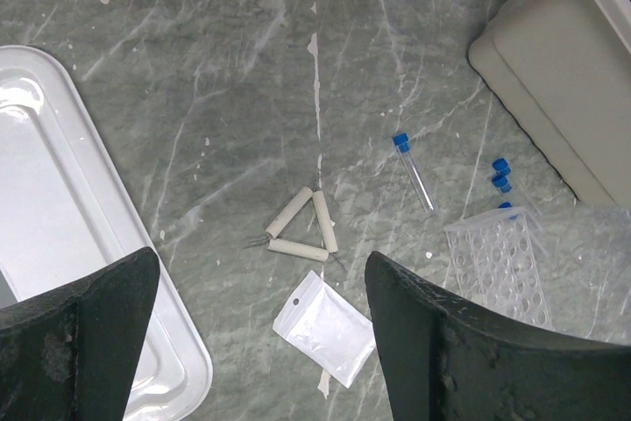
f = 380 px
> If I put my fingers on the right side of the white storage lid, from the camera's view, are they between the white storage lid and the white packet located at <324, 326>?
yes
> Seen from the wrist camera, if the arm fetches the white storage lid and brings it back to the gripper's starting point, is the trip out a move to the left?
yes
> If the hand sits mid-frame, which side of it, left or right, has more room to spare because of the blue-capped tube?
left
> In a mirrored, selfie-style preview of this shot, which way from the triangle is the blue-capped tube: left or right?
left
